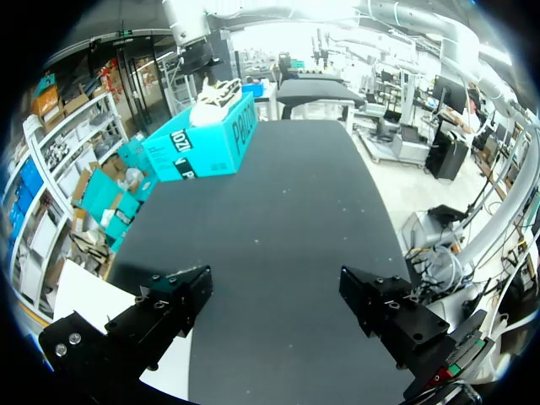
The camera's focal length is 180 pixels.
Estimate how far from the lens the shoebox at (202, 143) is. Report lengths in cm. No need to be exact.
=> 41 cm
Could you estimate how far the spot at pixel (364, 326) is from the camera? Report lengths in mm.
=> 66 mm
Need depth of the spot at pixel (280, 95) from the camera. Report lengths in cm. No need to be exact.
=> 118 cm
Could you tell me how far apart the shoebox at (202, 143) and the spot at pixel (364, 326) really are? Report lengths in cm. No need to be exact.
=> 47 cm
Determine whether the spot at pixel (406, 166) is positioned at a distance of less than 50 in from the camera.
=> nope
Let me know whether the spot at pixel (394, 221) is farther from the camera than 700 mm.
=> yep
